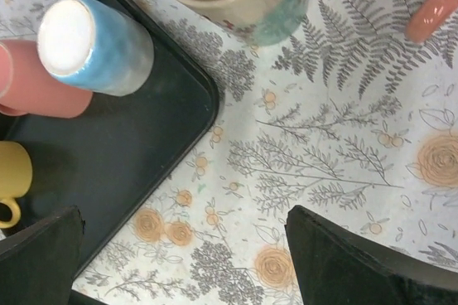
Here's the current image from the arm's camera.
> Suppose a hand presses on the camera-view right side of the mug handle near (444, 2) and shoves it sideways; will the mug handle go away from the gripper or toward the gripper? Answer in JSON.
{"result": "toward the gripper"}
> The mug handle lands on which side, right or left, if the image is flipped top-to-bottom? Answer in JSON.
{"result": "right"}
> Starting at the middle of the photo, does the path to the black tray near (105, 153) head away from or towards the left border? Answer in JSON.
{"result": "towards"}
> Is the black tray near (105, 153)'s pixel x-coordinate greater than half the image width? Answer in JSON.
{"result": "no"}
